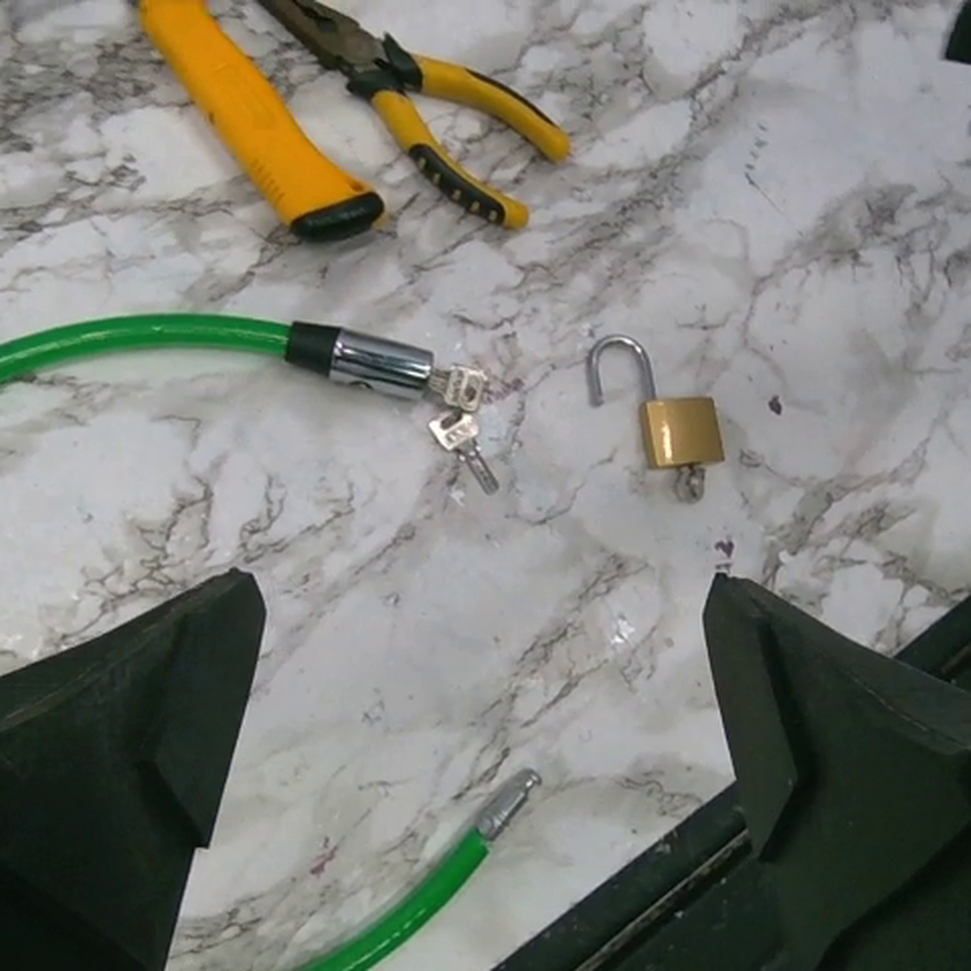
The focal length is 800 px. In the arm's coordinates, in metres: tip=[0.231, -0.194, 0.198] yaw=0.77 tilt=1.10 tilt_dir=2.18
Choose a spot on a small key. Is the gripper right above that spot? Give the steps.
Small key: at (456, 429)
Where the gripper would land: (367, 627)
Error right in the image ≈ 0.034 m
Error up in the image ≈ 0.084 m
Image right, in the arm's axes = (cos(yaw), sin(yaw)) = (cos(0.77), sin(0.77)) = (0.718, 0.696)
Image up, in the arm's axes = (-sin(yaw), cos(yaw)) = (-0.696, 0.718)
Move = error right * image right + error up * image up = 0.034 * (0.718, 0.696) + 0.084 * (-0.696, 0.718) = (-0.034, 0.084) m
Target = tip + move = (0.231, -0.194) + (-0.034, 0.084) = (0.197, -0.110) m
Distance to move = sqrt((-0.034)^2 + 0.084^2) = 0.091 m
Lined up (within 0.02 m)? 0.091 >= 0.02, so no
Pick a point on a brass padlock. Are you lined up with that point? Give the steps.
Brass padlock: at (680, 425)
Where the gripper would land: (367, 627)
Error right in the image ≈ 0.137 m
Error up in the image ≈ 0.093 m
Image right, in the arm's axes = (cos(yaw), sin(yaw)) = (cos(0.77), sin(0.77)) = (0.718, 0.696)
Image up, in the arm's axes = (-sin(yaw), cos(yaw)) = (-0.696, 0.718)
Move = error right * image right + error up * image up = 0.137 * (0.718, 0.696) + 0.093 * (-0.696, 0.718) = (0.034, 0.162) m
Target = tip + move = (0.231, -0.194) + (0.034, 0.162) = (0.265, -0.032) m
Distance to move = sqrt(0.034^2 + 0.162^2) = 0.166 m
Lined up (within 0.02 m)? 0.166 >= 0.02, so no
